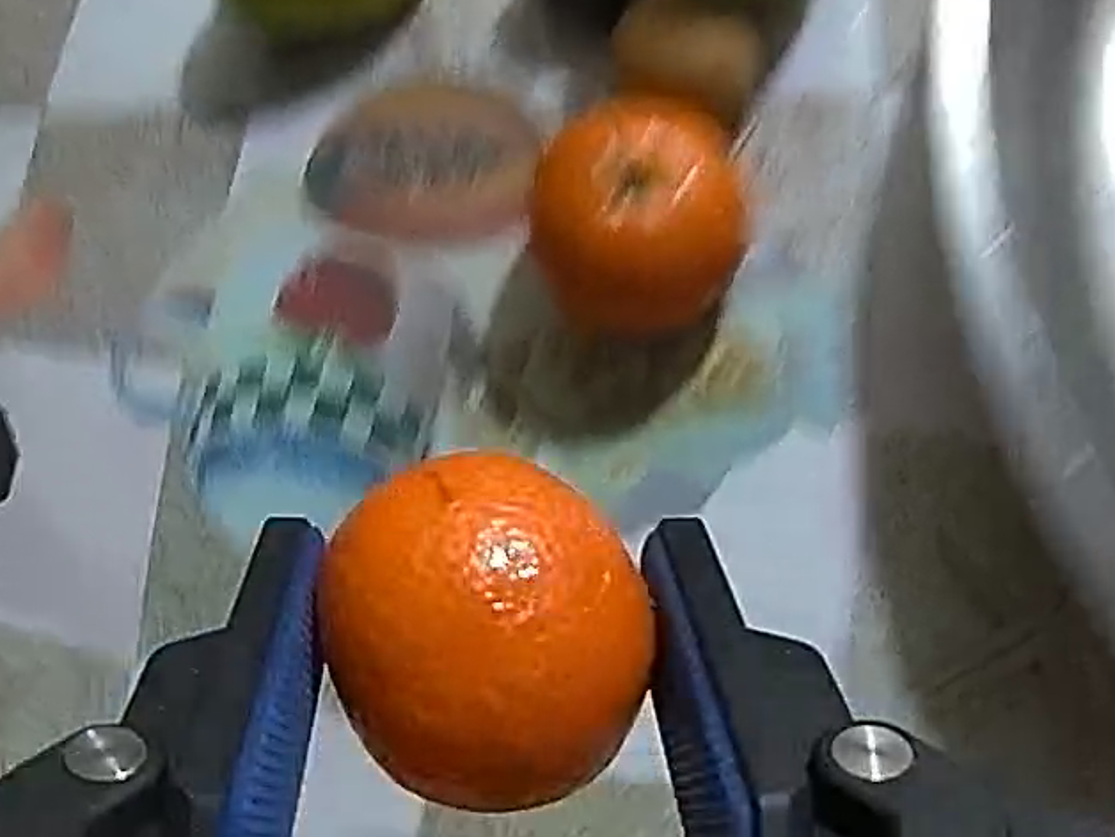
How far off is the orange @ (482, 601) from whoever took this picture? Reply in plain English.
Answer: Relative to the camera, the orange @ (482, 601) sits at a depth of 10.1 cm.
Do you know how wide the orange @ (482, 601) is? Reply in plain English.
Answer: Edge to edge, the orange @ (482, 601) spans 3.3 cm.
